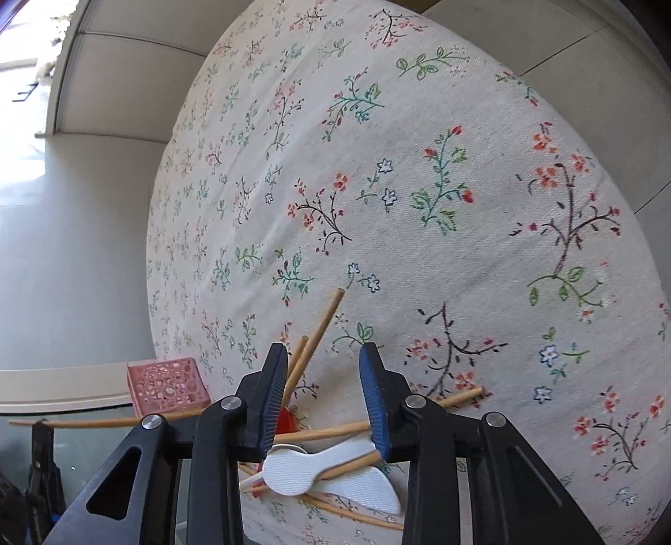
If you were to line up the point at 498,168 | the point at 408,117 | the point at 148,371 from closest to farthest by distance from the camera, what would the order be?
the point at 498,168 → the point at 408,117 → the point at 148,371

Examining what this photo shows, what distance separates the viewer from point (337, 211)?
16.2 centimetres

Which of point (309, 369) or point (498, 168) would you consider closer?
point (498, 168)

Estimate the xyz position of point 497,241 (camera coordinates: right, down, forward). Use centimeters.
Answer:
(7.1, -1.4, 10.3)

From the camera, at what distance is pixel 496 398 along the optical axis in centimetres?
10.1

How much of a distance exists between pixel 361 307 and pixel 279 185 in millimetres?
114

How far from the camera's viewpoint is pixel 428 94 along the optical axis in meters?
0.12

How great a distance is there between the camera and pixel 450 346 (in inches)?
4.66

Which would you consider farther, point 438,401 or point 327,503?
point 327,503

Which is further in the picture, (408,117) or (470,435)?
(408,117)

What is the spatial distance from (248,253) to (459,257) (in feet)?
0.57

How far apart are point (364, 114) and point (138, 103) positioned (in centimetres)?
98.9

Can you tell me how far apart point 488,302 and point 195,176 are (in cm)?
38.0

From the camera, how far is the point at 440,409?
0.237 ft

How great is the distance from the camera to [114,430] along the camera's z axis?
12.26 inches

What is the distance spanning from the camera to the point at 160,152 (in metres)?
0.82

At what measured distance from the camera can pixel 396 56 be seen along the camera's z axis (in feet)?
0.41

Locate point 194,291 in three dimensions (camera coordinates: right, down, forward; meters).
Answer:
(-0.183, 0.023, 0.320)

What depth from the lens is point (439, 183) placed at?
0.393ft

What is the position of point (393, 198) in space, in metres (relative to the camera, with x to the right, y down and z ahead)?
(0.031, -0.039, 0.138)

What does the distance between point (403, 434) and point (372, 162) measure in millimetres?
134

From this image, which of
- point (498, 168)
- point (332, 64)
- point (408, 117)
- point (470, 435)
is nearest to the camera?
point (470, 435)

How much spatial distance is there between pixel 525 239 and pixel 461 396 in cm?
7.9
